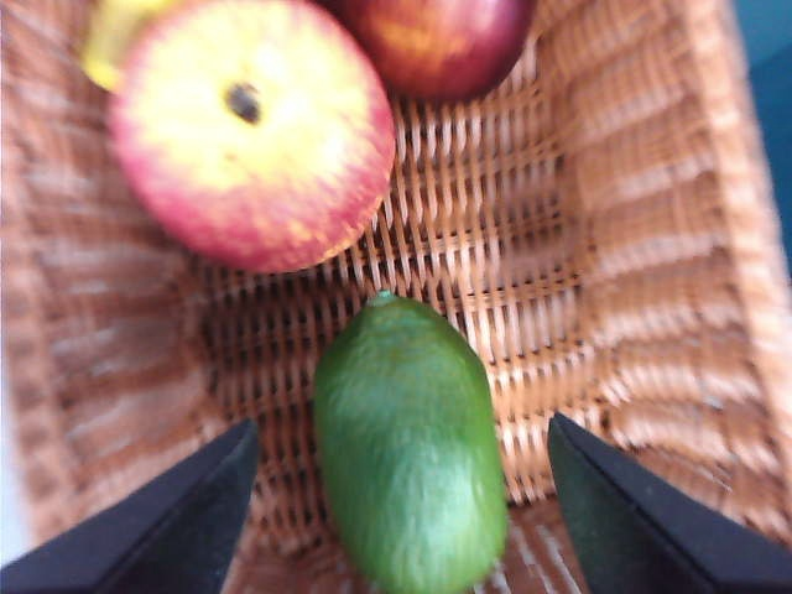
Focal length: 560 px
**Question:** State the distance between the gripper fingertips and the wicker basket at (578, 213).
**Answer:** About 11.1cm

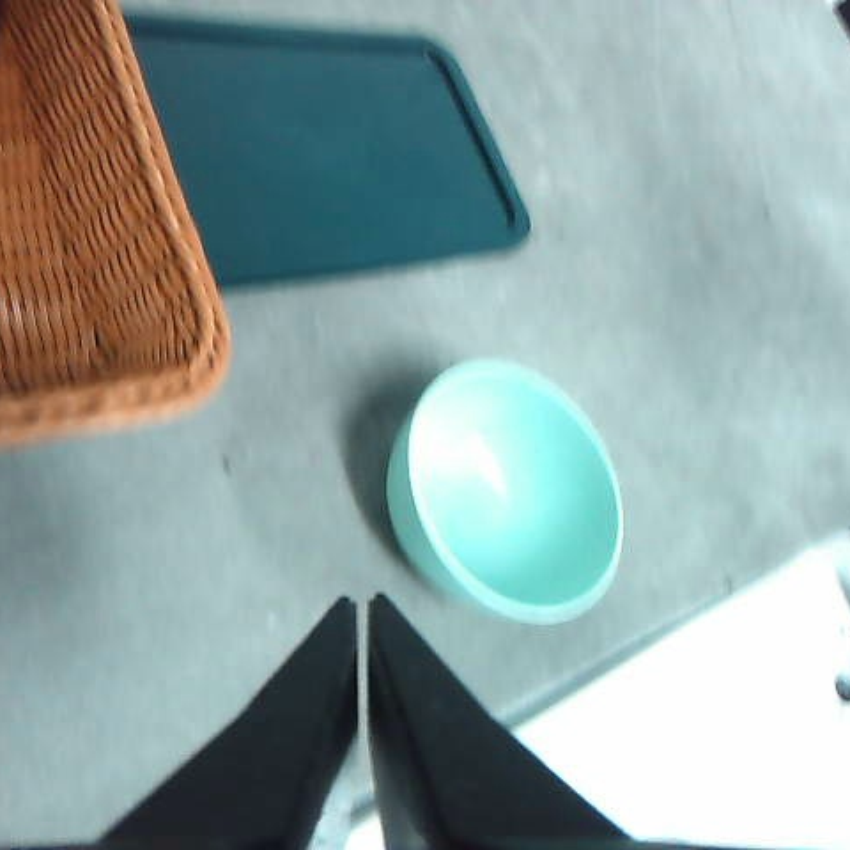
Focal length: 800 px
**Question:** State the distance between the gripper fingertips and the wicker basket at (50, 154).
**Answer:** About 31.5cm

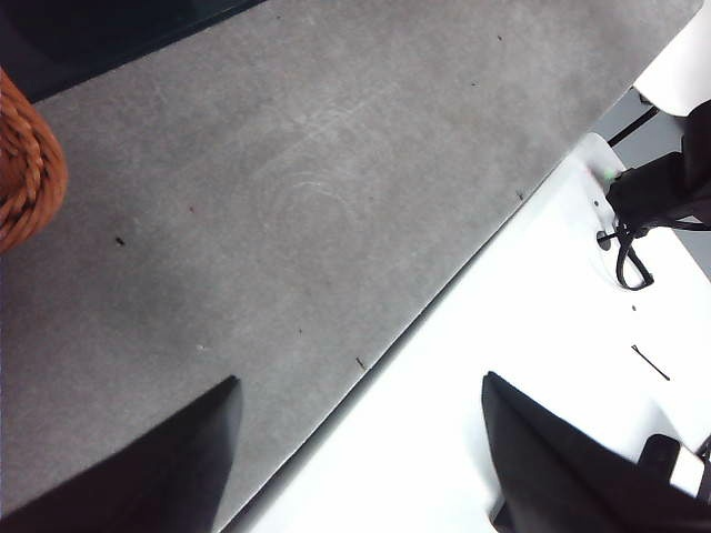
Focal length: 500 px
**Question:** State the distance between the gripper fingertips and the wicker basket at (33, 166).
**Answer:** About 17.5cm

